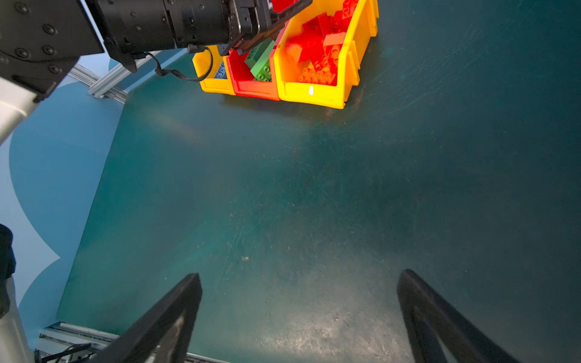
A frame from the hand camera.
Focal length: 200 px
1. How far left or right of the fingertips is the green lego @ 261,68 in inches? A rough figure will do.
From here, 2 in left.
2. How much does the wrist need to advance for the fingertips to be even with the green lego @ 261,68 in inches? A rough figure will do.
13 in or so.
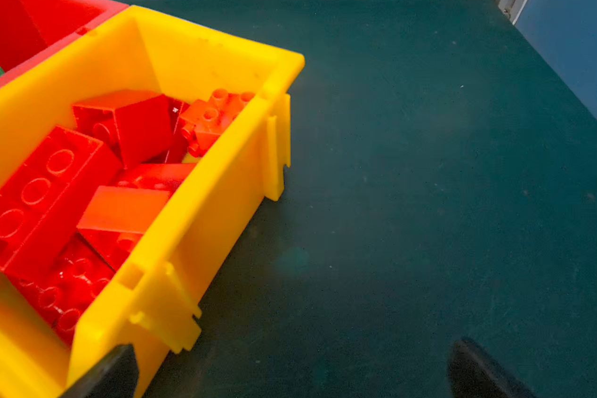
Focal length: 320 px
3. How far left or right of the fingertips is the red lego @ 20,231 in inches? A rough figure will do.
From here, 4 in left.
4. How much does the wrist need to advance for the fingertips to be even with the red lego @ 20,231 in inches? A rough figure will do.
2 in or so.
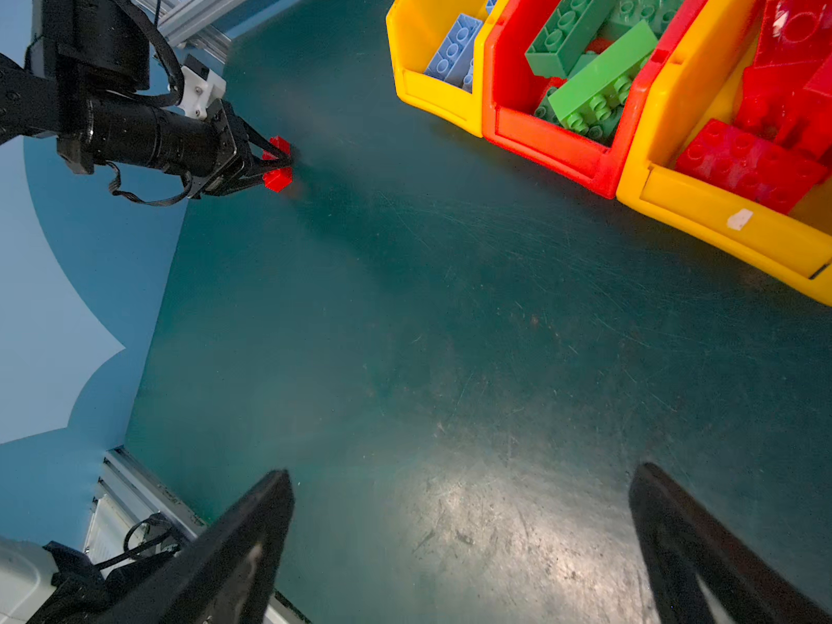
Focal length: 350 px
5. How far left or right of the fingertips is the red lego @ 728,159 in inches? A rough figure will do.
From here, 7 in right.
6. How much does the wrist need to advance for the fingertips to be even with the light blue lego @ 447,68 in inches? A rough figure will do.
13 in or so.
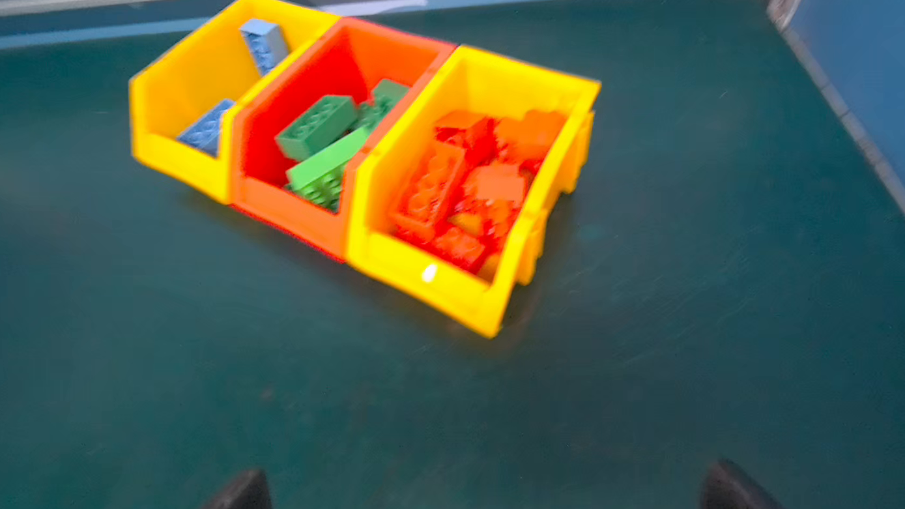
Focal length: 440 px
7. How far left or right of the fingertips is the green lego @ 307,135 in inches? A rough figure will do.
From here, 5 in left.
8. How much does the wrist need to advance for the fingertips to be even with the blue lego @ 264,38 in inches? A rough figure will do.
16 in or so.
